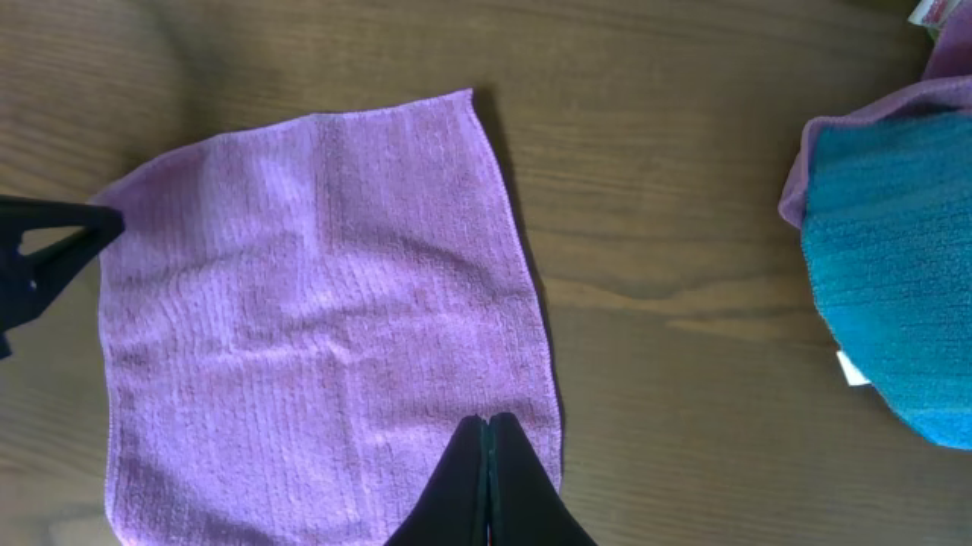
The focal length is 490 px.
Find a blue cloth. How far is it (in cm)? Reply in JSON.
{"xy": [889, 196], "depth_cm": 26.8}
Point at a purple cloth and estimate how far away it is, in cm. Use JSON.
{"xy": [322, 325], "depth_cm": 33.6}
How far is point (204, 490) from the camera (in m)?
0.332
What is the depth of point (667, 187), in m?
0.322
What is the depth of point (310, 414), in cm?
33.0
